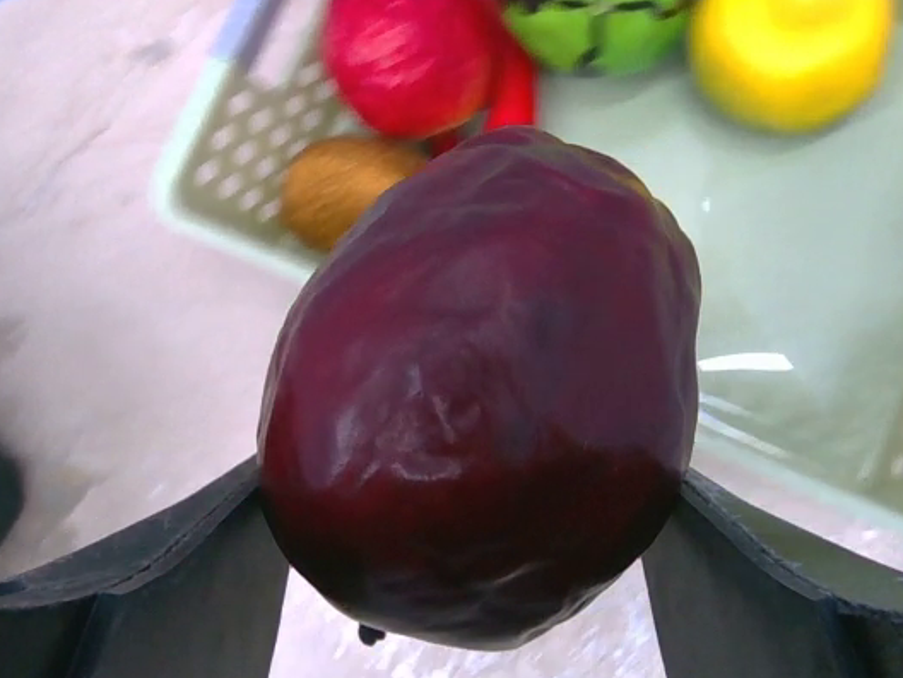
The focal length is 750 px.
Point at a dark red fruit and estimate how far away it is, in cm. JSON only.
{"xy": [479, 377], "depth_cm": 9.6}
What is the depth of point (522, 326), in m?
0.099
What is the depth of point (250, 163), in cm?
29.7
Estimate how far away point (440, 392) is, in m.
0.095
